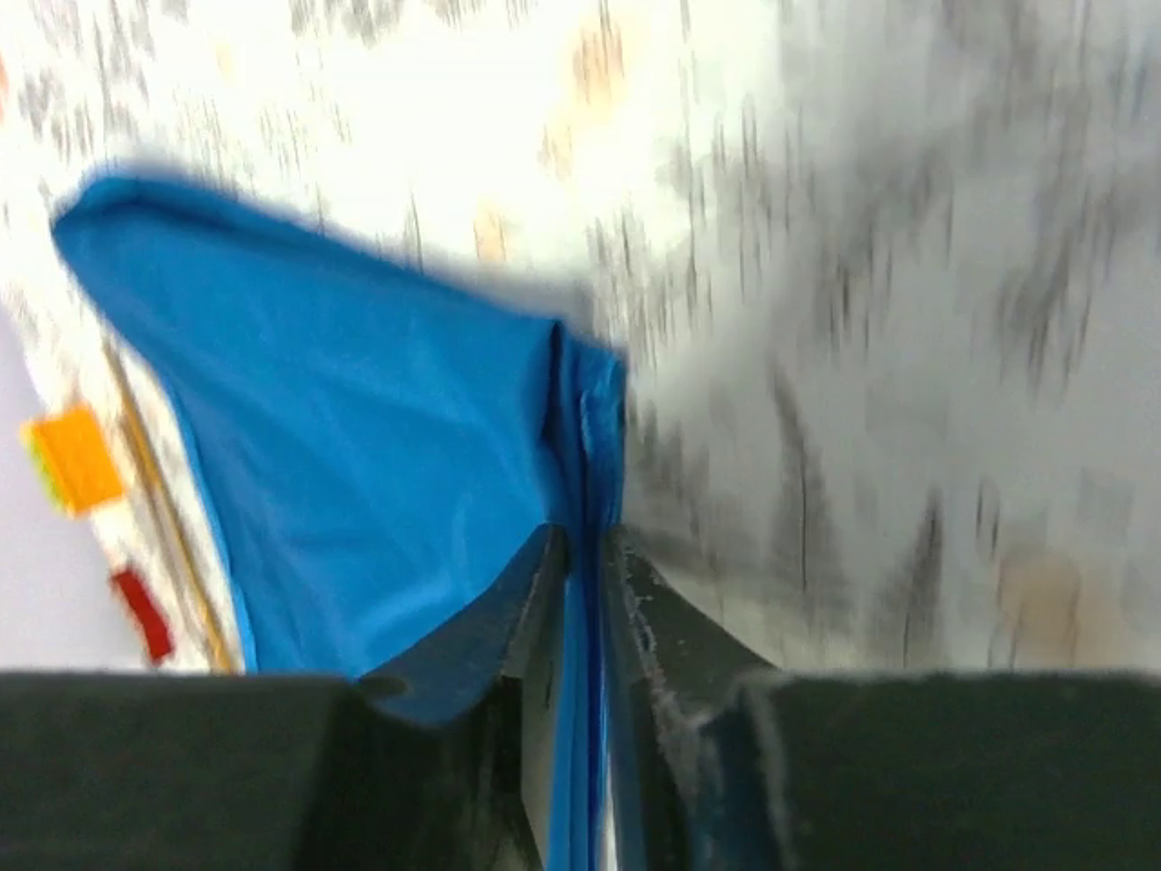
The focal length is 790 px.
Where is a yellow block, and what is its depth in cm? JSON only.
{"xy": [62, 436], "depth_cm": 48.8}
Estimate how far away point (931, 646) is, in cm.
11.0
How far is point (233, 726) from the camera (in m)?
0.03
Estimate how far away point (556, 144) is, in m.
0.13
